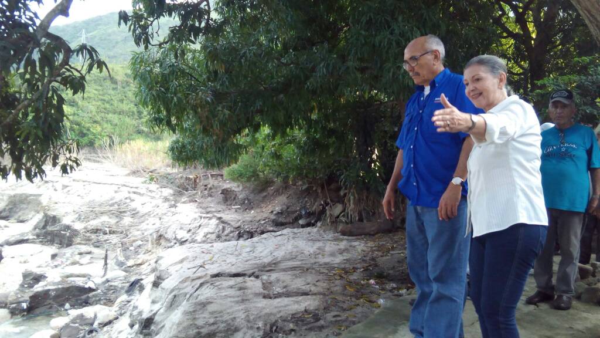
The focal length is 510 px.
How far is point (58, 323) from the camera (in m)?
7.793
